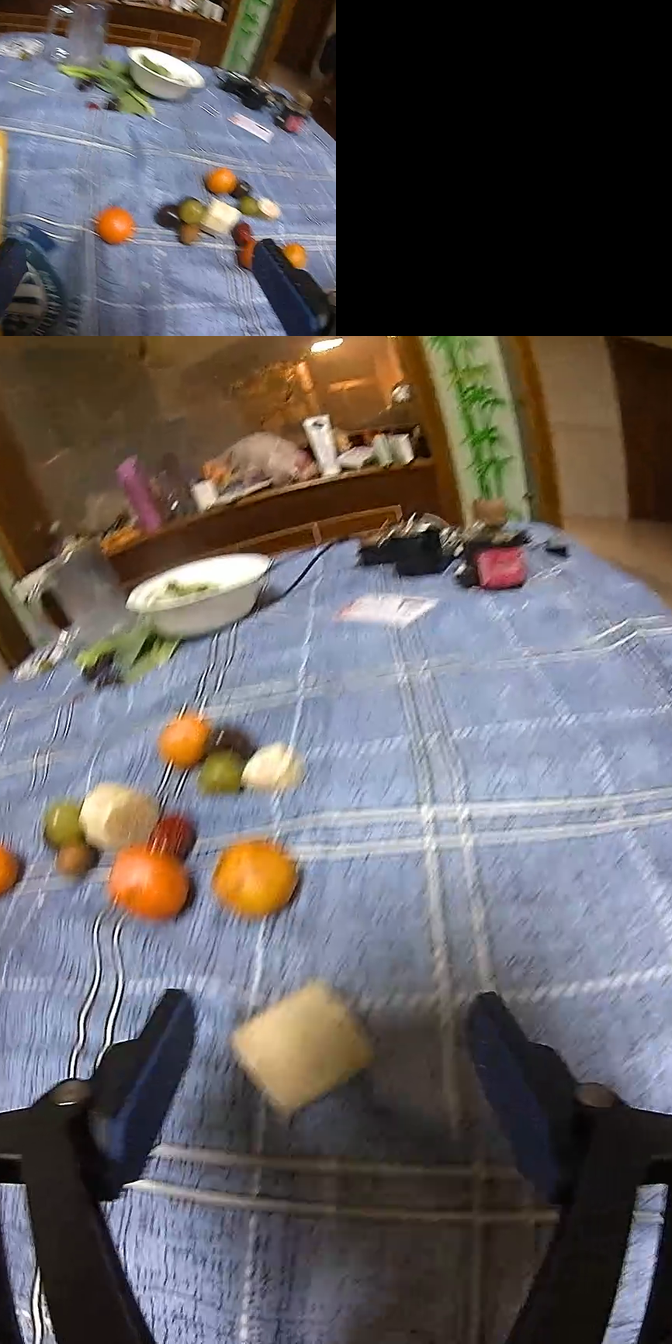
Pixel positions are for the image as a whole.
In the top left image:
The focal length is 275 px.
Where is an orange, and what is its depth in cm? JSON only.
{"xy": [115, 225], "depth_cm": 23.9}
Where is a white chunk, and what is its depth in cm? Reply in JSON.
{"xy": [222, 216], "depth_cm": 26.4}
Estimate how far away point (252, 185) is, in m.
0.363
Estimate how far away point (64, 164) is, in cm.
31.7
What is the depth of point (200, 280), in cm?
23.5
